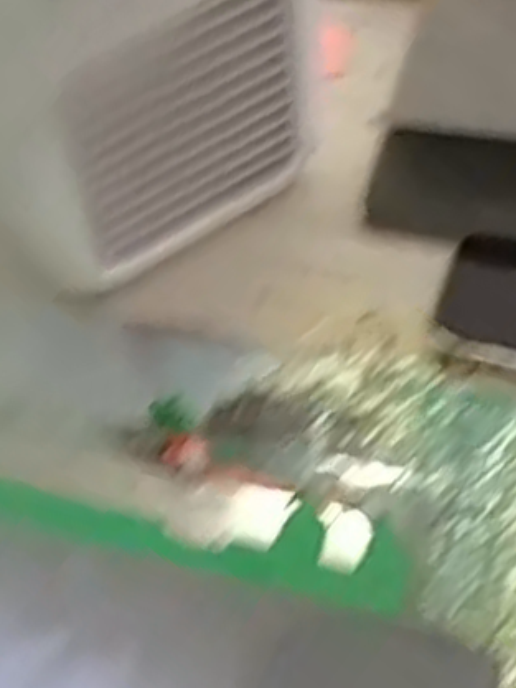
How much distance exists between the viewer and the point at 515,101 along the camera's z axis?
0.55m

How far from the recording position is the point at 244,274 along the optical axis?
562 millimetres

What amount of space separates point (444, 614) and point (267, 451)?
100mm

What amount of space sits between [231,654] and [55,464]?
12.0 centimetres

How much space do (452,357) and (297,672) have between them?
0.545 ft

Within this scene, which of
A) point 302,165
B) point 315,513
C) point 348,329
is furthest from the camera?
point 302,165

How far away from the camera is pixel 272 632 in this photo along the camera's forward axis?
0.43 m

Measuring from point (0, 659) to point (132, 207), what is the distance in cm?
20.5

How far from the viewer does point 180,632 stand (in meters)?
0.43

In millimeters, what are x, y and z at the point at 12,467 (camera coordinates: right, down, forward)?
(-108, 54, 486)

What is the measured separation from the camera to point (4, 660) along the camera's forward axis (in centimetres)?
43.1

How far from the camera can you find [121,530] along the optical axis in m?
0.46

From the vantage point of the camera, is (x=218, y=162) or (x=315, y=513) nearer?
(x=315, y=513)

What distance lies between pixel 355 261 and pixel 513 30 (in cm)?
16.4

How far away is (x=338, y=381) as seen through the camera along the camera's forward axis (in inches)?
19.59

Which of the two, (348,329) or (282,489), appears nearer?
(282,489)

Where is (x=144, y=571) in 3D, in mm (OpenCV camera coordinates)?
(-46, 92, 447)

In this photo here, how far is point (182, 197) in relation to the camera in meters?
0.53

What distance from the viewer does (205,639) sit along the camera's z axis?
42.6 cm

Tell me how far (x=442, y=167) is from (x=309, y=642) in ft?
0.78

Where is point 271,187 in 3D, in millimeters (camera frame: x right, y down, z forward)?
(7, -79, 565)

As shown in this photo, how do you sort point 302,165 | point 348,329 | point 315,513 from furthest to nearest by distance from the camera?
point 302,165
point 348,329
point 315,513

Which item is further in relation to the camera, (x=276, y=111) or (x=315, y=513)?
(x=276, y=111)
